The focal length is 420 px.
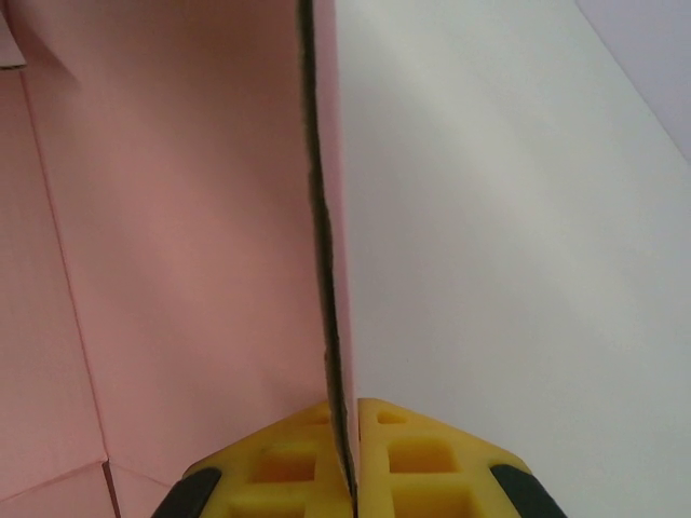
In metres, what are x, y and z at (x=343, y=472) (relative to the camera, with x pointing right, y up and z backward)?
(-0.001, -0.032, -0.062)

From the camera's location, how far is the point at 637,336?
30.6 centimetres

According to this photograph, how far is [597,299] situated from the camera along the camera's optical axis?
0.293 metres

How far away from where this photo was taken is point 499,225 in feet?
0.869

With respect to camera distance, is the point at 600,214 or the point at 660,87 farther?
the point at 660,87

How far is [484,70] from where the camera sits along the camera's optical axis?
29.5 centimetres

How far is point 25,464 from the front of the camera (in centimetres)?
12.5

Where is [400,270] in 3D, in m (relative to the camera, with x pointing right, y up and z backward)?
(0.027, -0.006, -0.221)

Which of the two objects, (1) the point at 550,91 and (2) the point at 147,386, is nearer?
(2) the point at 147,386

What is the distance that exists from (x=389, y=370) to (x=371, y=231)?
0.230ft

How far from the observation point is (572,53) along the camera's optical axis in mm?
357

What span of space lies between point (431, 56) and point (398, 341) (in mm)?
186

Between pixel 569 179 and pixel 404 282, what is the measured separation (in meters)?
0.179

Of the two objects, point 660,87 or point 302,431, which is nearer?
point 302,431

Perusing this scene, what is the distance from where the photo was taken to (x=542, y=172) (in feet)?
0.981

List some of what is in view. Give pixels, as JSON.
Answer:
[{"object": "upright paper box", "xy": [184, 216]}]

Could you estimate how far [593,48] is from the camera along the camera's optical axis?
37.3cm

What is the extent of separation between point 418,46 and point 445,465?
26.4 centimetres
